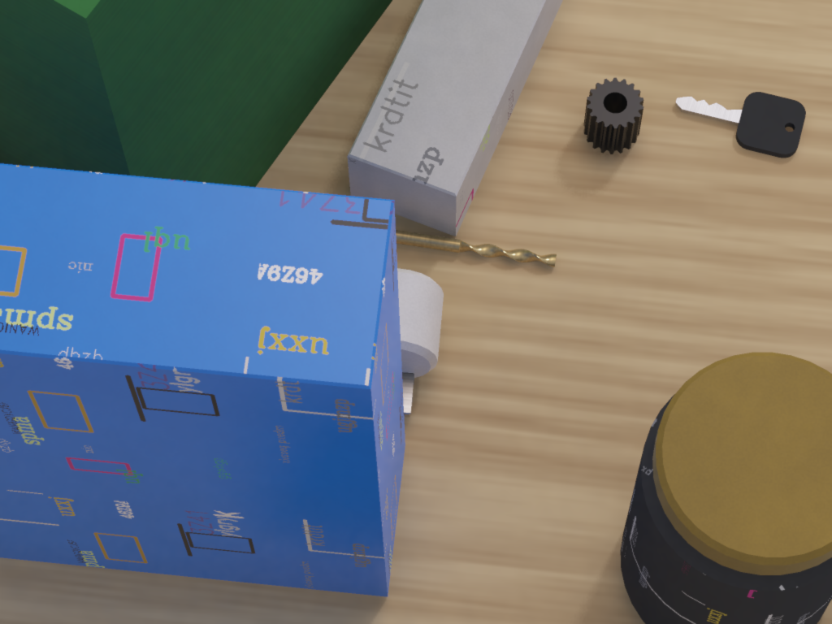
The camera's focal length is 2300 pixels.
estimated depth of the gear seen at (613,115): 89 cm
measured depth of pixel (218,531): 79 cm
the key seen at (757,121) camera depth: 91 cm
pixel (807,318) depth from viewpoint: 88 cm
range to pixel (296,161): 91 cm
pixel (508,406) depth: 87 cm
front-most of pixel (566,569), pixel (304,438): pixel (304,438)
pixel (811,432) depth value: 74 cm
